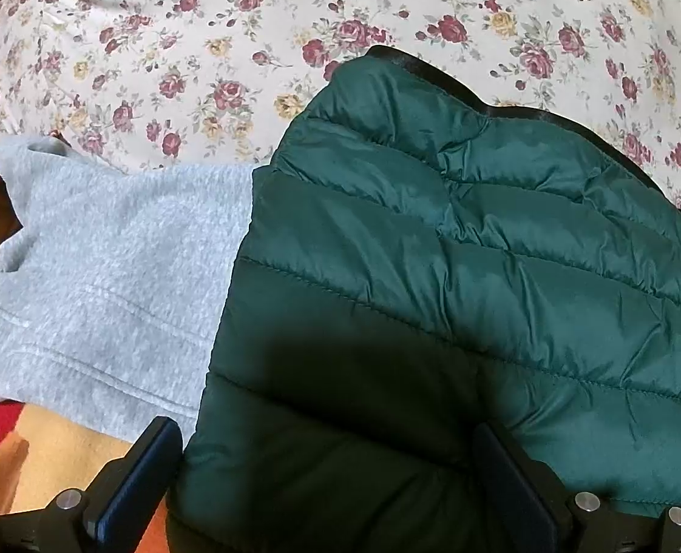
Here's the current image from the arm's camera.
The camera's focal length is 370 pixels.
[request] Estimate the distance that separates the spot @ (108, 293) and the floral sheet @ (332, 20). A rough figure will do. Write numbers in words.
[reply] Twenty-six centimetres
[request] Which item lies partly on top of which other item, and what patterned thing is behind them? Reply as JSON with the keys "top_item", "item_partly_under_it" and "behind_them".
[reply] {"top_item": "green quilted garment", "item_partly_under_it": "light grey garment", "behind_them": "white floral fabric"}
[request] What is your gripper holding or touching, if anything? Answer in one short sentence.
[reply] My gripper's open fingers are at the green quilted garment, but I can't tell for sure whether they are touching it.
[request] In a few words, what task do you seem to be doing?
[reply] Handling or folding clothes
[request] Less than 9 centimetres from the camera: is that where the dark green quilted jacket @ (484, 293) is?
[reply] No
[request] Checking: how far is the spot @ (108, 293) from my camera right now? A rough figure will do. Write numbers in words.
[reply] Seventeen centimetres
[request] What's the depth of the floral sheet @ (332, 20) in this frame? A rough figure will do. Write numbers in words.
[reply] Twenty-six centimetres
